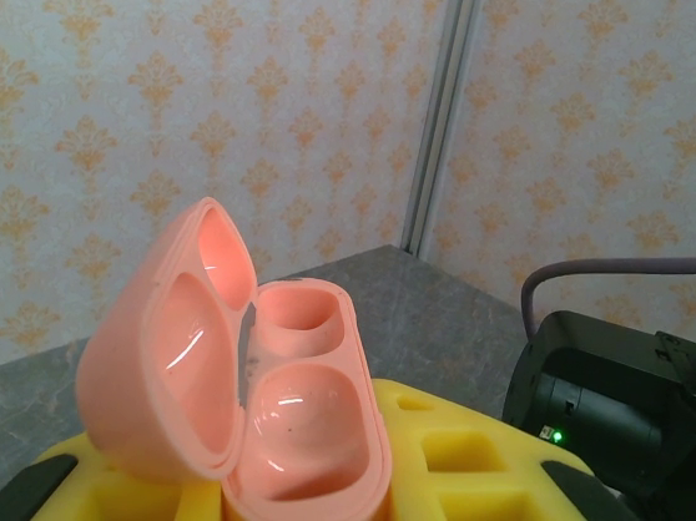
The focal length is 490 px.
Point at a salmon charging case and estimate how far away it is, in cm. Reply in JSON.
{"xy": [216, 377], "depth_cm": 6.9}
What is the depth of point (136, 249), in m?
0.556
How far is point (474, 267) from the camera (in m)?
0.832
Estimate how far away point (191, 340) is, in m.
0.070
